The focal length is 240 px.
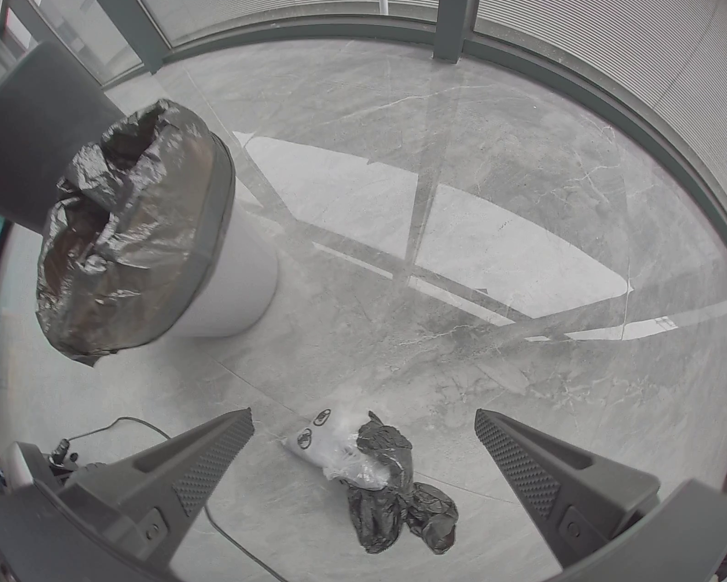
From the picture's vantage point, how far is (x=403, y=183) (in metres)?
0.367

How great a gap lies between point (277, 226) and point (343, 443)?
12.83 inches

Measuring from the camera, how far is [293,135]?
422 millimetres

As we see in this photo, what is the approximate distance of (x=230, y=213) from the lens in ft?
0.561

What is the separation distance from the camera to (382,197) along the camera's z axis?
14.32 inches

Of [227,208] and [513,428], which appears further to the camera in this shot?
[227,208]

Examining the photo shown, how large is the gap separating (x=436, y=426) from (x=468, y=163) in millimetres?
416

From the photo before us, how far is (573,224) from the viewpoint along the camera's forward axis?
1.065 feet

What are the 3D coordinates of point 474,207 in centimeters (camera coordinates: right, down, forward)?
(17.6, -13.1, 34.6)

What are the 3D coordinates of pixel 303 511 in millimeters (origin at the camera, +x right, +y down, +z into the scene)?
(-85, 317, 260)

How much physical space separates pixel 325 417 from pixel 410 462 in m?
0.102

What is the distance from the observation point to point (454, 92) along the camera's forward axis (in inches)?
16.56

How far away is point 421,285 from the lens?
32.5 centimetres

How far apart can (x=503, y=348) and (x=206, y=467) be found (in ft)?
1.117

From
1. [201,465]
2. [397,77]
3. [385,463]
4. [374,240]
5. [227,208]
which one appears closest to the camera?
[201,465]

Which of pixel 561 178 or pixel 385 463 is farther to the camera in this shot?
pixel 561 178

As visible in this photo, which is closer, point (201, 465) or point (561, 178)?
point (201, 465)

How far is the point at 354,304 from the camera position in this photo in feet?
1.074

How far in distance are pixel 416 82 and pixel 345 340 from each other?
577mm

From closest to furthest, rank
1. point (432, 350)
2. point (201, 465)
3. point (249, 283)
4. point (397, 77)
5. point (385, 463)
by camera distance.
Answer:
point (201, 465), point (385, 463), point (249, 283), point (432, 350), point (397, 77)

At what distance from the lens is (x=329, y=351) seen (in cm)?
31.5

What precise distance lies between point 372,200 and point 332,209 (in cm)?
6.5

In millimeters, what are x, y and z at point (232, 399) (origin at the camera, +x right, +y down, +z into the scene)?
(-195, 162, 308)
